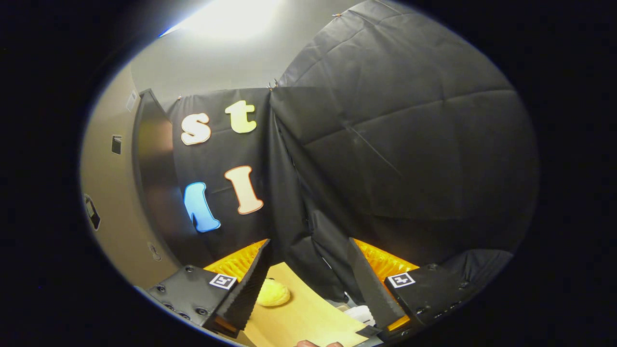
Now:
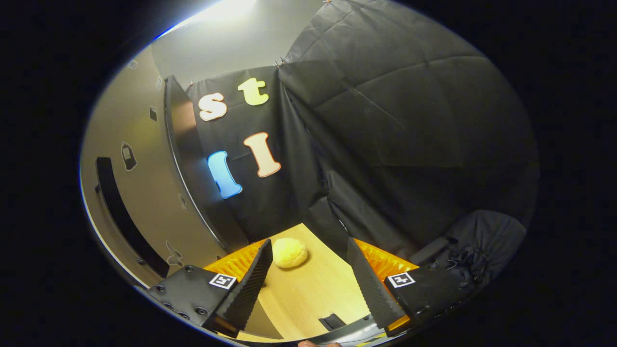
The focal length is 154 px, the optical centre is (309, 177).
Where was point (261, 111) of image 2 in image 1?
[247, 140]
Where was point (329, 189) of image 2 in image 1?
[314, 229]
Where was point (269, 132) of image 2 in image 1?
[253, 166]
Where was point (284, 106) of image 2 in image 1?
[271, 137]
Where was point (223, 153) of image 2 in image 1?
[202, 185]
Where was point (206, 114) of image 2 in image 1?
[187, 137]
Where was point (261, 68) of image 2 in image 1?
[253, 89]
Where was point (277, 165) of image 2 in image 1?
[260, 202]
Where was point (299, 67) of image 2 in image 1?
[293, 94]
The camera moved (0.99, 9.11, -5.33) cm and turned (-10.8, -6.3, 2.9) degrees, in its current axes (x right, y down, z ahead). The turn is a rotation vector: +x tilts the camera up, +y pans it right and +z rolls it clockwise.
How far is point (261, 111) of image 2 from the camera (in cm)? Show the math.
Match in image 1: (247, 140)
Lens distortion: too large to triangulate
Depth: about 88.5 cm
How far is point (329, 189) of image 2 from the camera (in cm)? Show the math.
Match in image 1: (314, 229)
Lens distortion: too large to triangulate
Depth: about 98.0 cm
